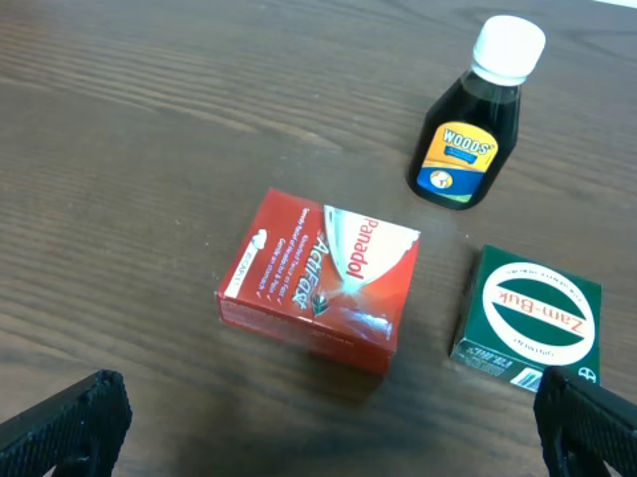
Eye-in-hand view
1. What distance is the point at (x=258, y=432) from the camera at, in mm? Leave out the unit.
193
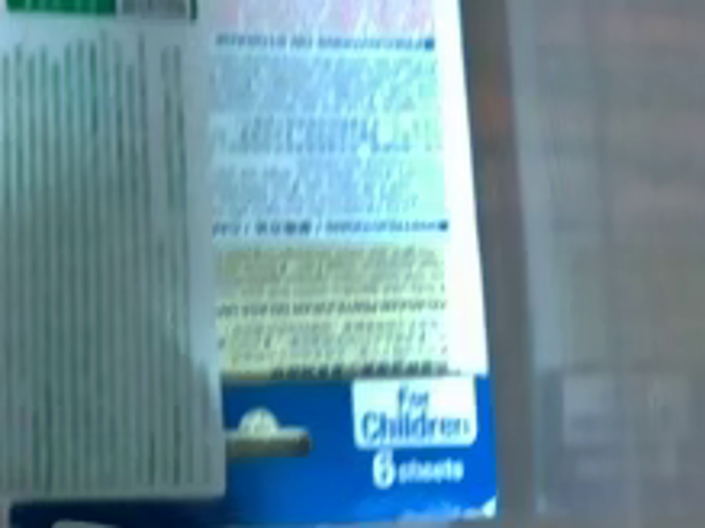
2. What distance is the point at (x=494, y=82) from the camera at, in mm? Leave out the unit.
272
